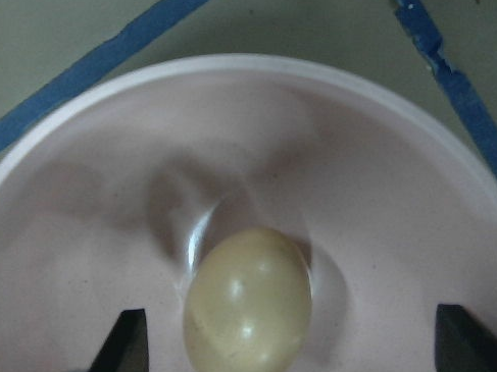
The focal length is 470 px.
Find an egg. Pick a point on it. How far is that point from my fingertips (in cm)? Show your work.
Where the fingertips would meet: at (287, 319), depth ~ 16.0 cm
Egg: at (249, 296), depth ~ 14.9 cm
Forward = object depth - fingertip depth = 14.9 - 16.0 = -1.1 cm
Right of the fingertips ~ -1.3 cm
Down from the fingertips ~ -1.2 cm
Straight-line distance = sqrt(forward**2 + right**2 + down**2) = sqrt((-1.1)**2 + (-1.3)**2 + (-1.2)**2) = 2.1 cm
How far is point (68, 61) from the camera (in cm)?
17.3
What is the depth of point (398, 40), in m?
0.172
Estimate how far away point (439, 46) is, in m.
0.172
